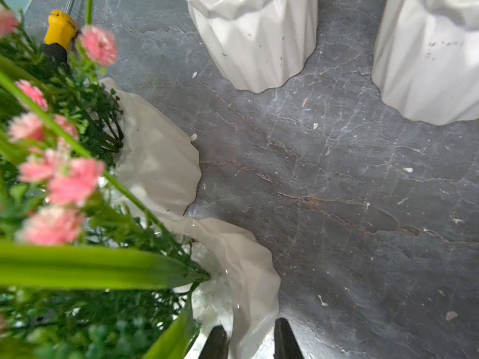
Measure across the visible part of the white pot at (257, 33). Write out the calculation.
Actual size ≈ 8.4 cm
Edges: (206, 45), (315, 45)
Size in the image = 315 - 206 = 109 px
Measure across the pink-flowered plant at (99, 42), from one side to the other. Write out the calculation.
Actual size ≈ 1.0 cm
Edges: (93, 60), (105, 30)
Size in the image = √((105 - 93)² + (60 - 30)²) = 32 px
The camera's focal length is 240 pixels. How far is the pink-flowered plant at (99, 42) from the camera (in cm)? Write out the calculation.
Distance = focal length × actual size / size in the image = 240 × 1.0 / 32 = 7.5 cm
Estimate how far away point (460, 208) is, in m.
0.15
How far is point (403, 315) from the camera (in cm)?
15.4
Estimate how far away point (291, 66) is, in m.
0.19
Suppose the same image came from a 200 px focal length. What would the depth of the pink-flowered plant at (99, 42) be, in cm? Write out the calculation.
Distance = focal length × actual size / size in the image = 200 × 1.0 / 32 = 6.2 cm
